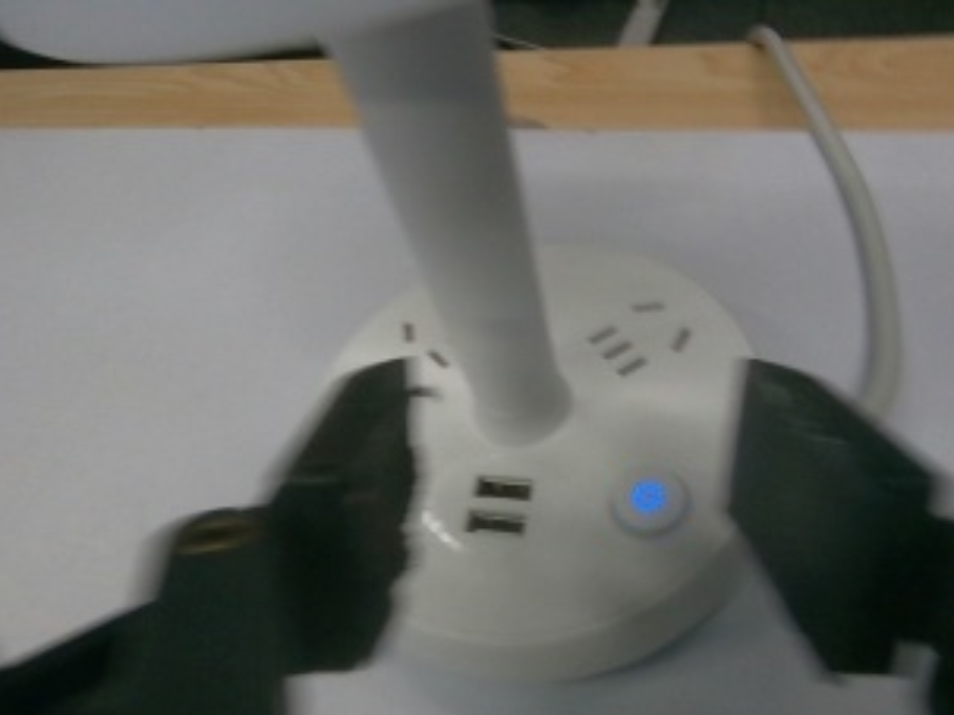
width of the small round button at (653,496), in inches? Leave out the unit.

0.6

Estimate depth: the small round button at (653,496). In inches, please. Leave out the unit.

5.8

